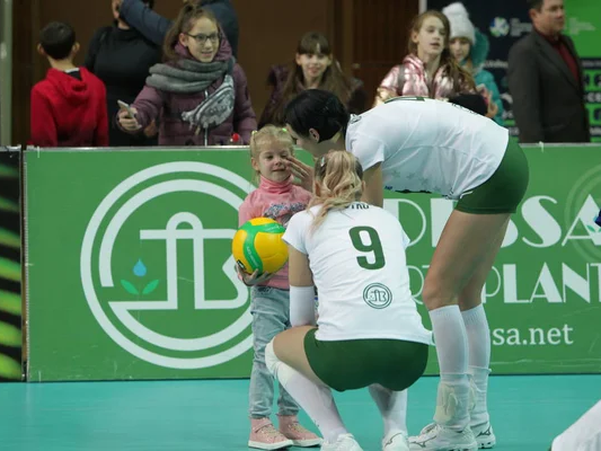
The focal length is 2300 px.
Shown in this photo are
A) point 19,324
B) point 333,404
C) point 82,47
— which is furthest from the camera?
point 82,47

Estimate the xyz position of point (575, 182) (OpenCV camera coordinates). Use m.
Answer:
(1.57, -0.25, 13.11)

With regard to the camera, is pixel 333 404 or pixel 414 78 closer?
pixel 333 404

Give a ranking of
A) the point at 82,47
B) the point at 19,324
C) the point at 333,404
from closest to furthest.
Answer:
the point at 333,404, the point at 19,324, the point at 82,47

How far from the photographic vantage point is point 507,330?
1305 centimetres

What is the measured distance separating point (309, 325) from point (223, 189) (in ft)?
13.4

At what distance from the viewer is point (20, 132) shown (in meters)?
23.5

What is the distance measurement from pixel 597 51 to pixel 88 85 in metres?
7.22

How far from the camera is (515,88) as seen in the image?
573 inches

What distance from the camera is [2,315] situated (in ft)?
42.0

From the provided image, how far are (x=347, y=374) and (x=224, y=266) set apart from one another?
455 cm

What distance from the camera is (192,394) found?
12.2 m

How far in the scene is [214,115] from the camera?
1382cm

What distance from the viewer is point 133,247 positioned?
12.9 m

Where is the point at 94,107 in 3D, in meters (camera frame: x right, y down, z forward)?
(-1.26, -0.72, 14.04)

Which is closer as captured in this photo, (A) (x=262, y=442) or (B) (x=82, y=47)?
(A) (x=262, y=442)

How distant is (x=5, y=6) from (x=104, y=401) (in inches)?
311

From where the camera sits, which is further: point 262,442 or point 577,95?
point 577,95

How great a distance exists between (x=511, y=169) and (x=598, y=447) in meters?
3.72

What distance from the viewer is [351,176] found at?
8.66 meters

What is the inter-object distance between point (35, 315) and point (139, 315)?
0.58 m

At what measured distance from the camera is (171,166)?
507 inches

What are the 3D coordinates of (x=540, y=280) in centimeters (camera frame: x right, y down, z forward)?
(136, 31, 1305)
